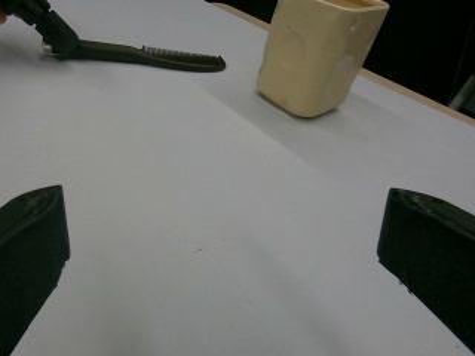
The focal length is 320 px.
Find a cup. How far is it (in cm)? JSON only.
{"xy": [324, 31], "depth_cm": 27.4}
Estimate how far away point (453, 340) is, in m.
0.171
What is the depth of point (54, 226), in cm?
7.7
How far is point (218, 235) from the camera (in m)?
0.206
